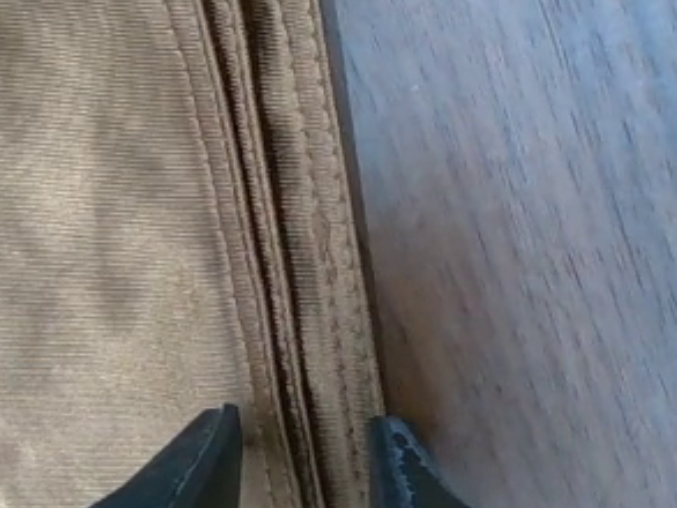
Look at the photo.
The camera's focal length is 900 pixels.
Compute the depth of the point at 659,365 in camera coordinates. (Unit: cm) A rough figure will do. Approx. 15 cm.
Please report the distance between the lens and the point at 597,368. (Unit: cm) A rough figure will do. Approx. 15 cm.
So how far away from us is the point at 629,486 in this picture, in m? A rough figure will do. Approx. 0.15 m.
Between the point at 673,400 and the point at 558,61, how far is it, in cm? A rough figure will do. Approx. 6 cm.
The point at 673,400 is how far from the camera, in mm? Approx. 146 mm.
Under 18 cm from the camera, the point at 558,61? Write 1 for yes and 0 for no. 1
